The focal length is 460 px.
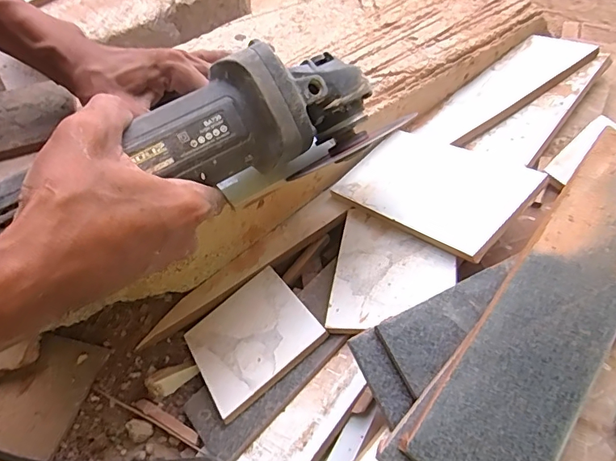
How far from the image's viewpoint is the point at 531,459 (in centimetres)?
24.0

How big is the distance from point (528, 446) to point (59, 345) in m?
0.34

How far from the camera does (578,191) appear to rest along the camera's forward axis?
0.32m

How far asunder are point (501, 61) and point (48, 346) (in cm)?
48.7

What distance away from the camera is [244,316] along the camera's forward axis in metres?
0.37

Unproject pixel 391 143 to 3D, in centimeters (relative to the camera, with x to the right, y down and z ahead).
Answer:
(7.5, -7.9, 41.9)

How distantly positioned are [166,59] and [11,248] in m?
0.20

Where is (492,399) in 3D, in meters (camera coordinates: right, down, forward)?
(0.100, 0.092, 0.251)

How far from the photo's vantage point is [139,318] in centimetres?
39.7

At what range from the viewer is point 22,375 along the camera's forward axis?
36.5cm

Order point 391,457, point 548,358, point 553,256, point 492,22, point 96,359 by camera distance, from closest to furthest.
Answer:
point 391,457 → point 548,358 → point 553,256 → point 96,359 → point 492,22

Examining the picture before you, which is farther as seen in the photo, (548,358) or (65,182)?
(548,358)

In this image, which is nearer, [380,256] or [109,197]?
[109,197]

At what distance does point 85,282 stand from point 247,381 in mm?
149

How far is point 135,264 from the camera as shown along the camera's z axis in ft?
0.78

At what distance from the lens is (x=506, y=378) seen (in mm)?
257

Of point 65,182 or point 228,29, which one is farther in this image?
point 228,29

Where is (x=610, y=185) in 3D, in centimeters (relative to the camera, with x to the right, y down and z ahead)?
(21.7, -3.2, 33.1)

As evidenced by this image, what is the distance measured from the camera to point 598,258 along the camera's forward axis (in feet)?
0.99

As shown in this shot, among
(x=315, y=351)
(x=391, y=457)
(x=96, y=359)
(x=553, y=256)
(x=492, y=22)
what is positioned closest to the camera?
(x=391, y=457)

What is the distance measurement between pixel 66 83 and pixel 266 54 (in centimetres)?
17.8

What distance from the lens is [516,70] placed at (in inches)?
17.54

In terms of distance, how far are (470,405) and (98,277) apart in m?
0.20
